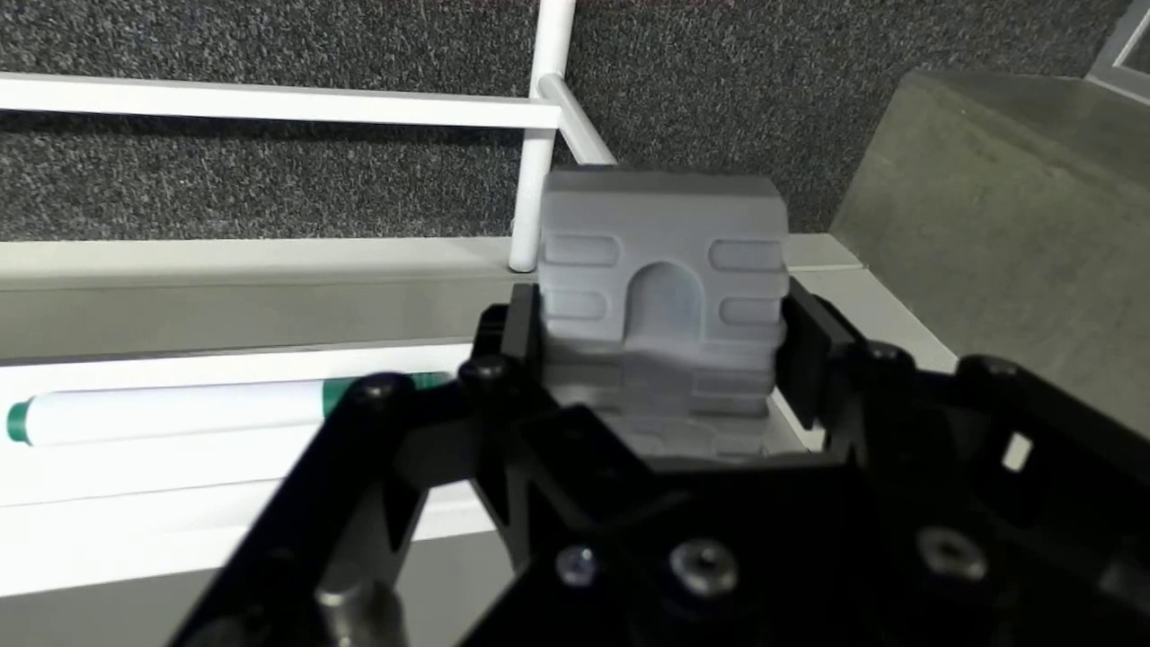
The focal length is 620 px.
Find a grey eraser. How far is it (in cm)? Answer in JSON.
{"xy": [664, 297], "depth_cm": 15.7}
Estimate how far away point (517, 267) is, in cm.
92.2
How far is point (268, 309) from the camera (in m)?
0.81
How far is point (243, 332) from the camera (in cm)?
77.6
